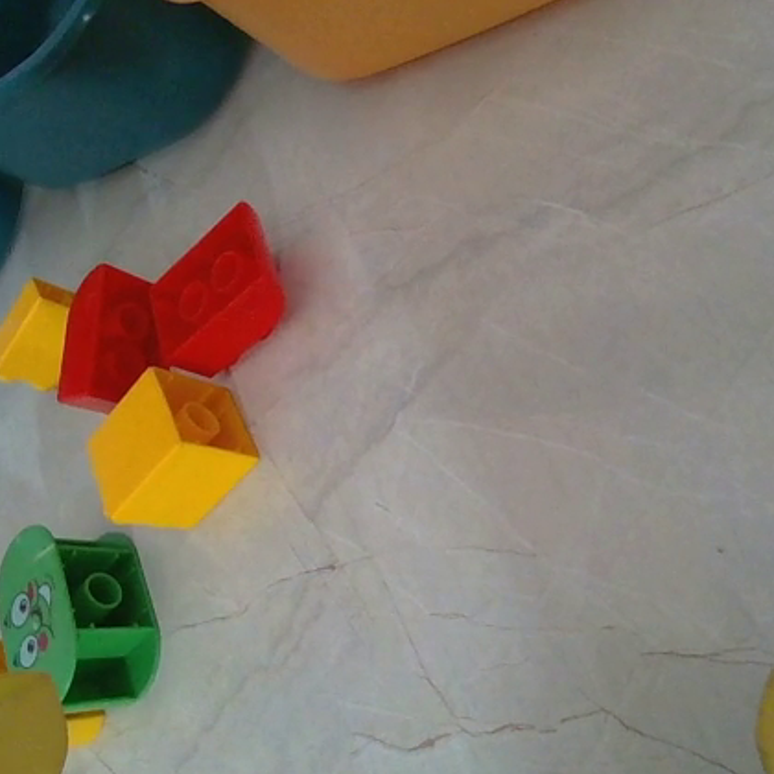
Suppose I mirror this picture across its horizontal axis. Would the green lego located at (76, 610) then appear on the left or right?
Left.
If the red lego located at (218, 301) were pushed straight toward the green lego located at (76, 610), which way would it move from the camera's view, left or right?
Left.
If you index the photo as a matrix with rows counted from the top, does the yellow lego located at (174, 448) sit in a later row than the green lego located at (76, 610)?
No.
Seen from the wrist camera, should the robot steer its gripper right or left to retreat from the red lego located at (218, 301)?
Right.
